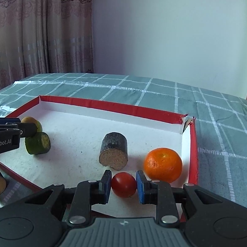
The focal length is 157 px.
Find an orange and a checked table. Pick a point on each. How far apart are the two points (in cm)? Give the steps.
Orange: at (163, 165), depth ≈ 16.4 cm
Checked table: at (230, 156), depth ≈ 21.6 cm
Offset in the image plane ≈ 13.6 cm
Depth offset = 21.6 - 16.4 = 5.2 cm
Distance = √(offset in the image plane² + depth offset²) = √(13.6² + 5.2²) = 14.6 cm
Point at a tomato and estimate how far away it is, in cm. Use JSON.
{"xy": [124, 184], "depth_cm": 12.6}
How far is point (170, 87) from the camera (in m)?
0.48
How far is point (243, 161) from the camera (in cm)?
20.6
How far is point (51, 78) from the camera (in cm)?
57.8
